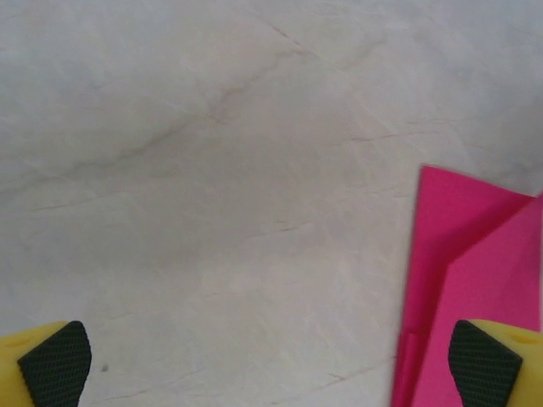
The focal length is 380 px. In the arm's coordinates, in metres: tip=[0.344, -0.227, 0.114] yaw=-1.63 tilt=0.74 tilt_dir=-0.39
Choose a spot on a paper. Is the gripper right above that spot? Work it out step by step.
Paper: at (476, 250)
Going straight down, the gripper lands at: (212, 317)
Error right in the image ≈ 0.140 m
Error up in the image ≈ 0.032 m
Image right, in the arm's axes = (cos(yaw), sin(yaw)) = (cos(-1.63), sin(-1.63)) = (-0.059, -0.998)
Image up, in the arm's axes = (-sin(yaw), cos(yaw)) = (0.998, -0.059)
Move = error right × image right + error up × image up = 0.140 × (-0.059, -0.998) + 0.032 × (0.998, -0.059) = (0.024, -0.142) m
New position = tip + move = (0.344, -0.227) + (0.024, -0.142) = (0.368, -0.369) m
Distance to move = √(0.024² + (-0.142)²) = 0.144 m
Lined up (within 0.02 m)? 0.144 ≥ 0.02, so no
